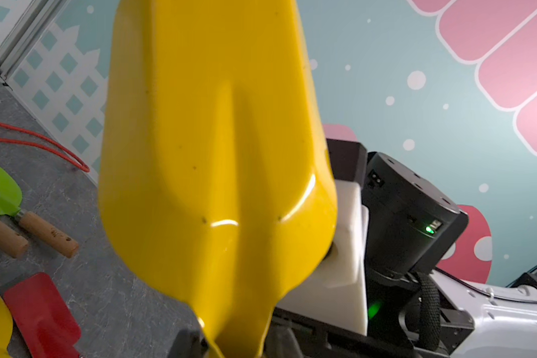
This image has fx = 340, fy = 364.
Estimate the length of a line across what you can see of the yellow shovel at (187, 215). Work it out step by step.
True size: about 5.5 cm
Edges: (99, 207), (333, 229)
Size in pixels = sqrt((333 - 99)^2 + (229 - 207)^2) = 235 px
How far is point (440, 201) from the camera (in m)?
0.193
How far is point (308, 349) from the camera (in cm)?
14.2
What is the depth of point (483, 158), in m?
0.607
